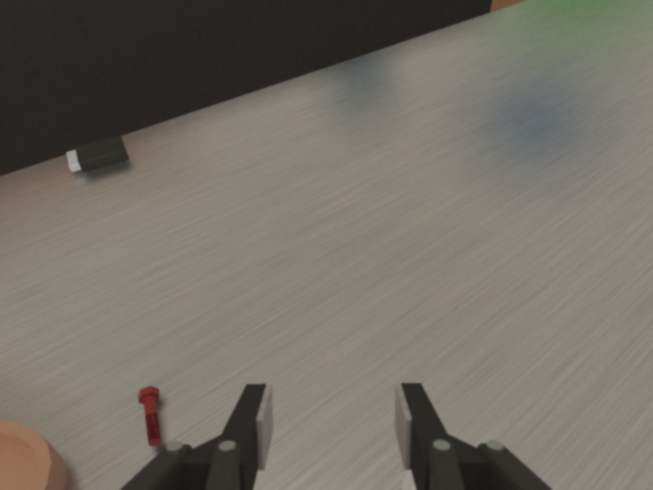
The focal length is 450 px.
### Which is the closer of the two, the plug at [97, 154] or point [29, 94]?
plug at [97, 154]

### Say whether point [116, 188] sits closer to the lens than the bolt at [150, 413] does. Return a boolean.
false

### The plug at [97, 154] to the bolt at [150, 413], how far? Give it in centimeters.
26.6

